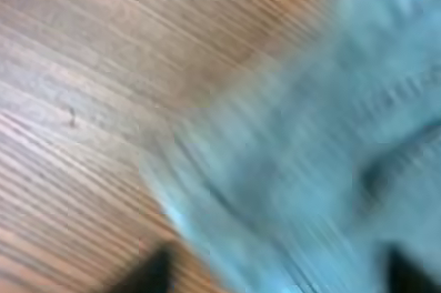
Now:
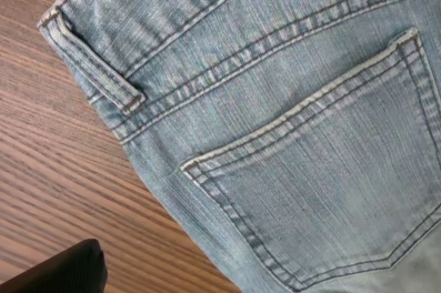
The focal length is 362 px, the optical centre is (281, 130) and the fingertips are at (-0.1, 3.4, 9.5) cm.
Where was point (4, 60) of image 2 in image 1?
[87, 92]
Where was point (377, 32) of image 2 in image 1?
out of view
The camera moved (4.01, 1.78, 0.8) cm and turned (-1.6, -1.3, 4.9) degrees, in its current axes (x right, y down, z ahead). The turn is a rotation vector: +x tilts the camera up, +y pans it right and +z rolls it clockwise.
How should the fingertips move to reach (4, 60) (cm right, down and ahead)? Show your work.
In image 1: (87, 92)
Lens distortion: small
Corrected for the turn = (87, 92) rotated by (1.6, 1.3, -4.9) degrees = (94, 99)
Shift in x = 94 - 4 = 90 px
Pixels from centre = 94 - 281 = -187 px
Depth = (focal length * move right - pixels from centre * move ahead) / shift = (362 * 4.01 - (-187) * 0.8) / 90 = (1451.62 - (-149.6)) / 90 = 1601.22 / 90 = 17.8 cm
Right of the camera ≈ -13.8 cm
Down from the camera ≈ -3.5 cm
From the fingertips = (right, down, depth) - fingertips = (-13.8, -3.5, 17.8) - (-0.1, 3.4, 9.5) = (-13.7, -6.9, 8.3) cm
Is that point where the fingertips would close? no
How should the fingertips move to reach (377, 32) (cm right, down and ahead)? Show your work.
In image 1: out of view, so can't triangulate
Depth by eye ≈ 17.2 cm
Right of the camera = (x - centre x) * depth / focal length = (377 - 281) * 17.2 / 362 = 4.6 cm
Down from the camera = (y - centre y) * depth / focal length = (32 - 130) * 17.2 / 362 = -4.7 cm
From the fingertips = (right, down, depth) - fingertips = (4.6, -4.7, 17.2) - (-0.1, 3.4, 9.5) = (4.7, -8.1, 7.7) cm
Is that point where the fingertips would close? no
